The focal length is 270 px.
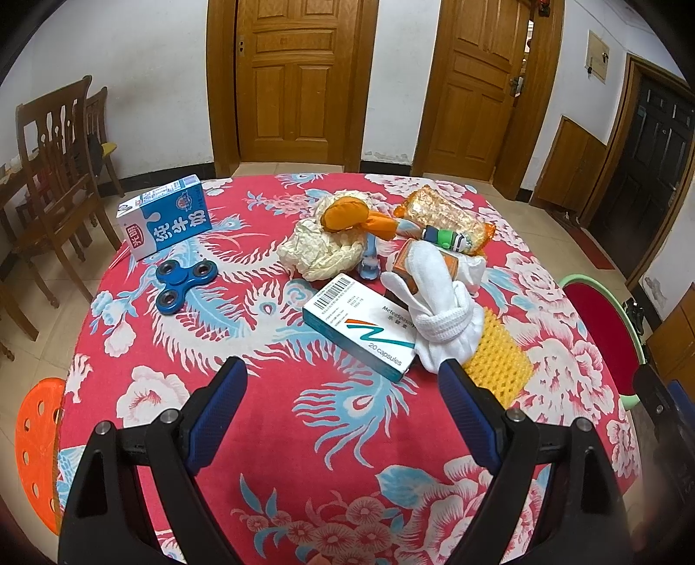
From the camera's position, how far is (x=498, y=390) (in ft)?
0.532

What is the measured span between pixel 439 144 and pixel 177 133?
1.902 metres

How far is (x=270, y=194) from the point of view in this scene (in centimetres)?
35.6

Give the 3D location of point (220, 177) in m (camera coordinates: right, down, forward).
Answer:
(-0.862, -0.769, 1.613)

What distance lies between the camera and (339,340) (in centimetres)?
19.4

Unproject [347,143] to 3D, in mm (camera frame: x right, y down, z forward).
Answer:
(20, -935, 1560)

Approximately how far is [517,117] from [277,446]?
2446mm

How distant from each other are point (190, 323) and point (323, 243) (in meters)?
0.133

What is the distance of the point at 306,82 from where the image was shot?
1.369 metres

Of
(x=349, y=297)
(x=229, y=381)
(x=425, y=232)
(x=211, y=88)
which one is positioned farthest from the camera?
(x=211, y=88)

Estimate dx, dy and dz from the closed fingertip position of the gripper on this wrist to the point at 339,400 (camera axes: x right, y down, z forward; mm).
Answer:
(-3, 42, 40)

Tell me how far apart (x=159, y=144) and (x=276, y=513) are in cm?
207.3

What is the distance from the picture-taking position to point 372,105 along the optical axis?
1.337m

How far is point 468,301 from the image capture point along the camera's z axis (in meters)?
0.159

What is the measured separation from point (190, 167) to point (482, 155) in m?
2.277

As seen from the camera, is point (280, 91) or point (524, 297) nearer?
point (524, 297)

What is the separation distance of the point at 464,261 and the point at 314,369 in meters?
0.166

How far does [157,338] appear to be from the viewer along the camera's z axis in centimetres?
18.5

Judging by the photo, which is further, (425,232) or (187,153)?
(187,153)

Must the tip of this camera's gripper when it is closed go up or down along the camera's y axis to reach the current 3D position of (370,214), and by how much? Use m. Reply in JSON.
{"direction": "up", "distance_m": 0.095}

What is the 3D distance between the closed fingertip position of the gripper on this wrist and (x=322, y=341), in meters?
0.073

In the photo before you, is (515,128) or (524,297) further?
(515,128)

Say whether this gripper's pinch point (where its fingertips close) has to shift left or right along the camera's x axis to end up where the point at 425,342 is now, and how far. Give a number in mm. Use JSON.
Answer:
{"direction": "right", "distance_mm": 54}

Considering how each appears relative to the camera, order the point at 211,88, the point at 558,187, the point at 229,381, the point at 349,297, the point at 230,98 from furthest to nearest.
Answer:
1. the point at 558,187
2. the point at 230,98
3. the point at 211,88
4. the point at 349,297
5. the point at 229,381

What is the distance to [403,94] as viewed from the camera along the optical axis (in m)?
1.279

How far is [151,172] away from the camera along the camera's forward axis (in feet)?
4.805

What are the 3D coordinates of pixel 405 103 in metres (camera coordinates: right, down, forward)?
(0.375, -1.128, 1.327)
